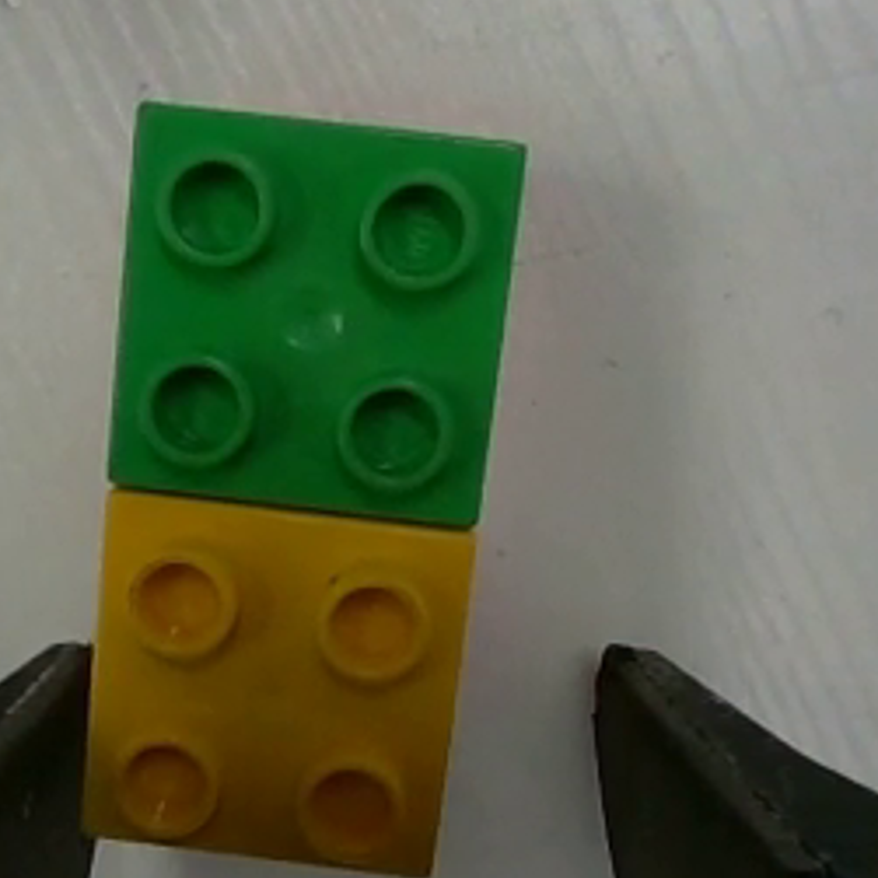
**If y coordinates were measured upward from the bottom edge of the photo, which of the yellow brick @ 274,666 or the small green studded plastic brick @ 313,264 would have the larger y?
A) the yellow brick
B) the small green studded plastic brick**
B

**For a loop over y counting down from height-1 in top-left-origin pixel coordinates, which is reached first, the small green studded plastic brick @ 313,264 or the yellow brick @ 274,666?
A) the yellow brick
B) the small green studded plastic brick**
A

